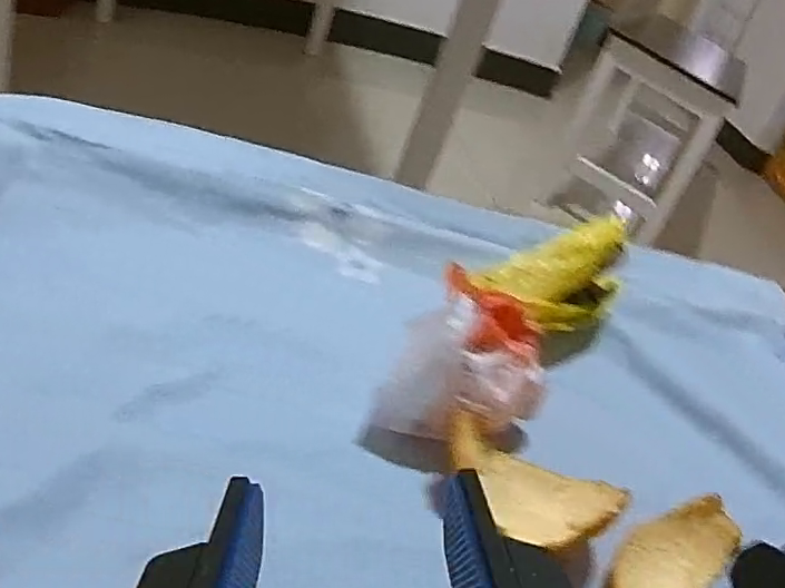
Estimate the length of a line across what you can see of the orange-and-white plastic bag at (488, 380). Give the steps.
Real size ≈ 5.2 cm
Endpoints: (406, 341), (538, 405)
Size in the image = sqrt((538 - 406)^2 + (405 - 341)^2) = 147 px
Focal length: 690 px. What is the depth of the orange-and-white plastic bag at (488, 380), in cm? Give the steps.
Distance from the camera = focal length * real size / size in the image = 690 * 5.2 / 147 = 24.4 cm
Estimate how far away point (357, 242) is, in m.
0.317
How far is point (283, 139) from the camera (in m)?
1.426
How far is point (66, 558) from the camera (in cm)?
17.2
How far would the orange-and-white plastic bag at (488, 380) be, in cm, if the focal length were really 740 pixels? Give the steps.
Distance from the camera = focal length * real size / size in the image = 740 * 5.2 / 147 = 26.2 cm
